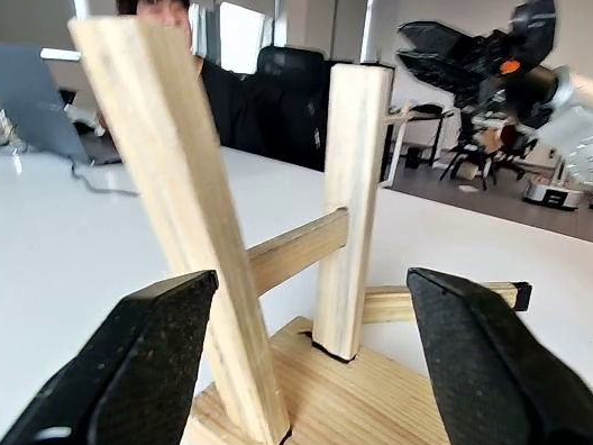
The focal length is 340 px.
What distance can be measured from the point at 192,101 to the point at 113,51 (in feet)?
0.09

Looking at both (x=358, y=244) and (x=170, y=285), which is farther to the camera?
(x=358, y=244)

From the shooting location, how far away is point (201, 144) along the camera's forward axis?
0.13 m

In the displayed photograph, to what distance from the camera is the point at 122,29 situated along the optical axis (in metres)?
0.12

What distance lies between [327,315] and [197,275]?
0.586 feet

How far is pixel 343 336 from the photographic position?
0.824ft

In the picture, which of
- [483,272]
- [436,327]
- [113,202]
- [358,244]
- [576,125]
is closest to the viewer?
[436,327]

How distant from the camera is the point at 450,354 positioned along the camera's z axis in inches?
2.83

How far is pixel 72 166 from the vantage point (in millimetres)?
758

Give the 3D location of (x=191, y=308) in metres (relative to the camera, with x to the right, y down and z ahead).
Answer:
(-0.026, 0.022, 0.084)

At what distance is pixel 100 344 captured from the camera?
60 mm

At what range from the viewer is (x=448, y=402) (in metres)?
0.07

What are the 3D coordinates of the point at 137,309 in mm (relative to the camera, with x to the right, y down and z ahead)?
(-32, 18, 69)

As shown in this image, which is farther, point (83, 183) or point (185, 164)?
point (83, 183)

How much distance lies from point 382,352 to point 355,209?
153 millimetres

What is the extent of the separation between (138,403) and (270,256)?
11.8 cm

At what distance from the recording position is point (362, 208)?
0.761 feet

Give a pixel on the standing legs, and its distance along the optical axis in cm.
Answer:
[348, 200], 23.6 cm
